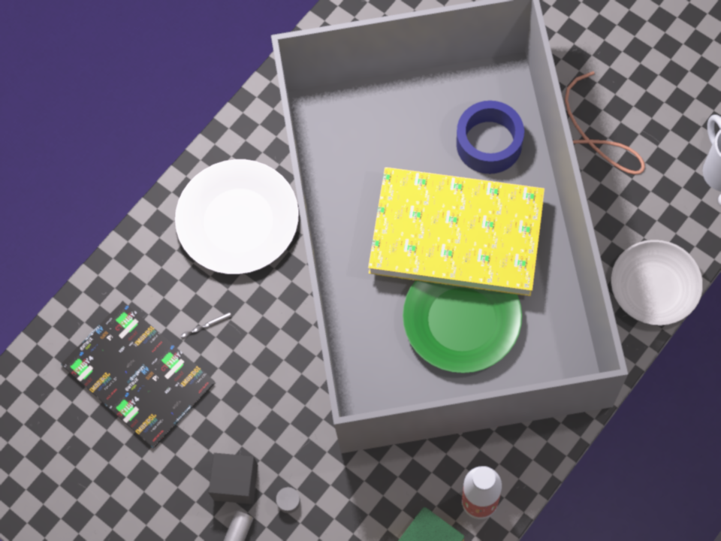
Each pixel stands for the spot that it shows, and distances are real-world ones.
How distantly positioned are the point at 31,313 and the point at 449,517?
143.5cm

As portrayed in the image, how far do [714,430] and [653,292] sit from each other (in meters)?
0.973

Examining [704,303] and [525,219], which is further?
[704,303]

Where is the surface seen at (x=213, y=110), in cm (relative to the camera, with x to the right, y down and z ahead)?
(-33.9, -37.0, 333.7)

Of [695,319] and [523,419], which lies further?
[695,319]

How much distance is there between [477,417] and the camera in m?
2.026

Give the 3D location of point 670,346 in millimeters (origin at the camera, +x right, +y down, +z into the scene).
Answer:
(663, 163, 3094)

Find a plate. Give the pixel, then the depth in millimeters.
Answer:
(460, 324), 2145 millimeters

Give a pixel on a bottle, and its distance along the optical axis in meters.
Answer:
(481, 492), 1.928 meters

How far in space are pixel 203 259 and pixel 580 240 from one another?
56.4cm

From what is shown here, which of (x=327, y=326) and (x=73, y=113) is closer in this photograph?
(x=327, y=326)

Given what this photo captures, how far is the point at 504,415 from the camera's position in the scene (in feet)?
6.704

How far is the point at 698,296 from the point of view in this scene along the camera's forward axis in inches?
83.46

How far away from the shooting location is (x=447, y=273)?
6.981ft

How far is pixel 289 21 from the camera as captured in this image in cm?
340.9

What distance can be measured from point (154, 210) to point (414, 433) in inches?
21.41

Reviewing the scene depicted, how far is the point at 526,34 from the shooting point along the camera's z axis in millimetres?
2252

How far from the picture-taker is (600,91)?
7.469 ft

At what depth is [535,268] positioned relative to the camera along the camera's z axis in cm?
217.5
